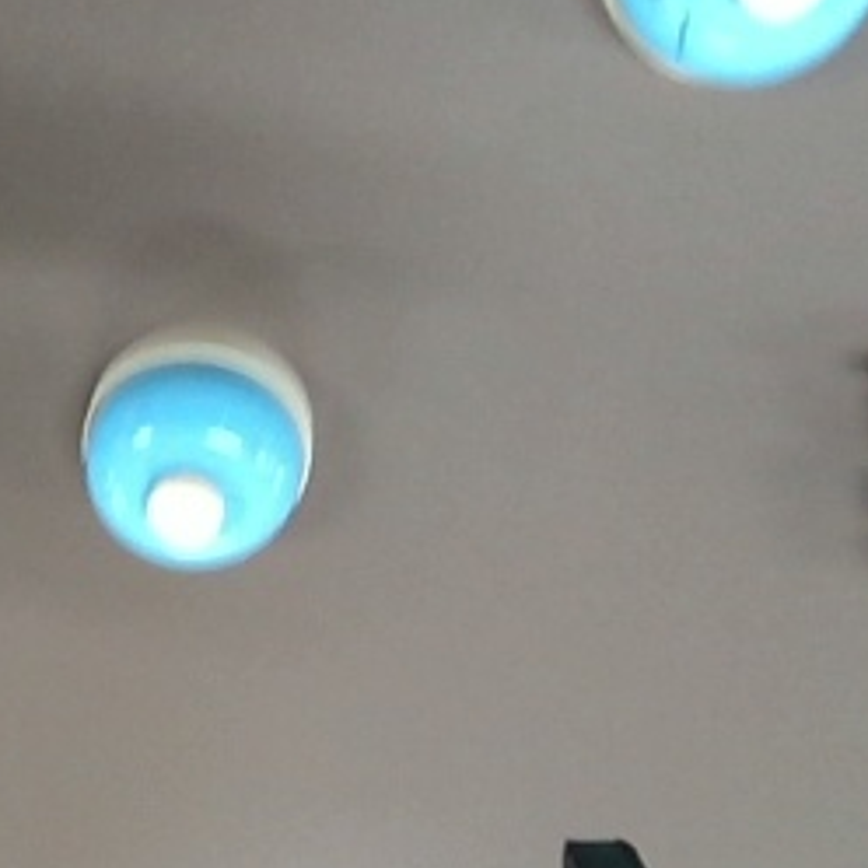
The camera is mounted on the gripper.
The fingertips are 21.4 centimetres off the table.
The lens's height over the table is 33.1 centimetres.
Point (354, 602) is 0.0 centimetres above the table.
